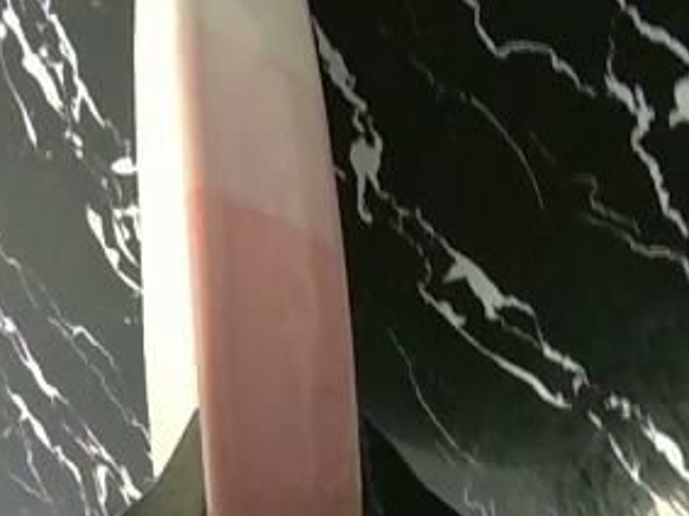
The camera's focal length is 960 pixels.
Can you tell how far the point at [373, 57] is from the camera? 214 mm.
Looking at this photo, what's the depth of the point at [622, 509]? 209 mm.
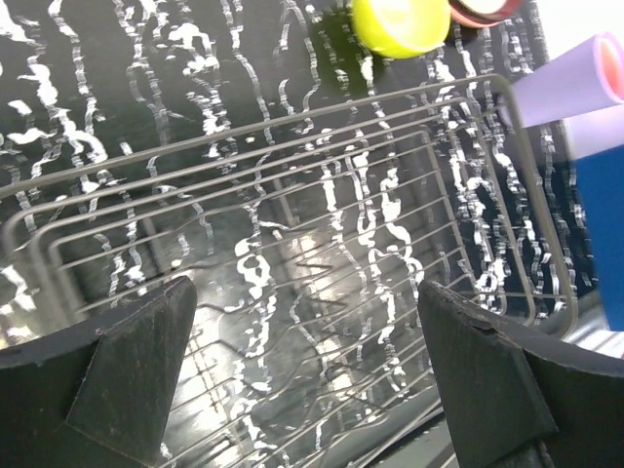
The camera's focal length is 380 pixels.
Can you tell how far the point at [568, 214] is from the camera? 588 mm.
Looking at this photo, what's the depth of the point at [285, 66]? 365 mm.
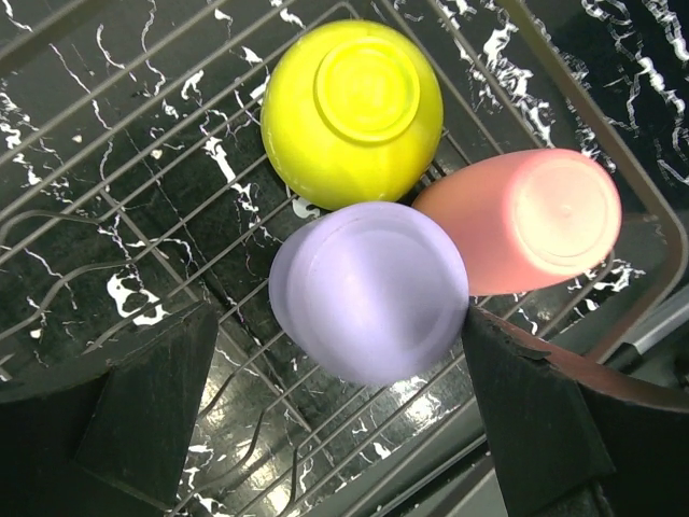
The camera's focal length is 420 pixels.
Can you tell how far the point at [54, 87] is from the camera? 264 mm.
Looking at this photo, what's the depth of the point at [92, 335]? 265 mm.
